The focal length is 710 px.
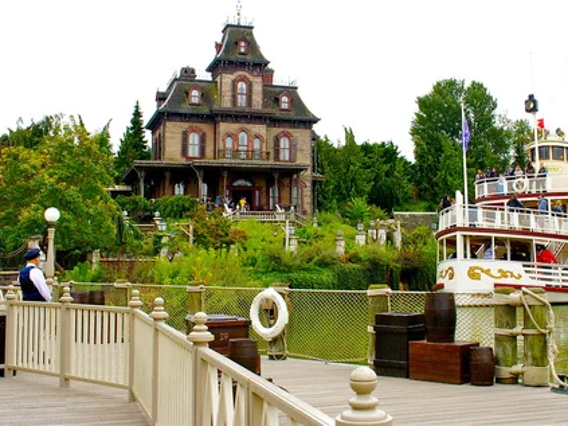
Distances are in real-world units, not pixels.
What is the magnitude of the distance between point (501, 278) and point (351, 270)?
7440 millimetres

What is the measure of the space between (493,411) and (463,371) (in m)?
1.78

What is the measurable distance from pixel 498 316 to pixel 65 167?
935 inches

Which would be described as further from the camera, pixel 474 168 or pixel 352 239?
pixel 474 168

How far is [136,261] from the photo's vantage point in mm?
26591

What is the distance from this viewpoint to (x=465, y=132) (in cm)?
2784

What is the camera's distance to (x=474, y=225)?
85.5 feet

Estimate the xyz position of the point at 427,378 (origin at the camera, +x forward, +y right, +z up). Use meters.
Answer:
(9.18, 1.86, -2.14)

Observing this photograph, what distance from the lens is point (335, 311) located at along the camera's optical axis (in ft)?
60.6

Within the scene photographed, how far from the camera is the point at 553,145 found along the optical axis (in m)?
33.0

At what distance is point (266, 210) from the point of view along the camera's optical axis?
46.5 m

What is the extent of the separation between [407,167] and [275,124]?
617 inches

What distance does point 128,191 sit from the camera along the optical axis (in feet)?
180

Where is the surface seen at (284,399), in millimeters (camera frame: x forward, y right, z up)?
(2895, 0, -757)

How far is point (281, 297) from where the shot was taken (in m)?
11.8

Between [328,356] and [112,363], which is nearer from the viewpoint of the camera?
[112,363]

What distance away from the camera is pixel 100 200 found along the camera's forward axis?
30.3m

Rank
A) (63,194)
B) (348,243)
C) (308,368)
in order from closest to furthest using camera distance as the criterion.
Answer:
(308,368)
(63,194)
(348,243)

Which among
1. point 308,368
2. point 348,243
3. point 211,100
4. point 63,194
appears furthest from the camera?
point 211,100

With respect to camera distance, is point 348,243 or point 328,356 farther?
point 348,243

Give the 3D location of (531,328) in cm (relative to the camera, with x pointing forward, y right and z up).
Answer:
(878, 308, -144)

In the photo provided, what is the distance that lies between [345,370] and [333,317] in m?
5.99

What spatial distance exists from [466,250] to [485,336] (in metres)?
16.7
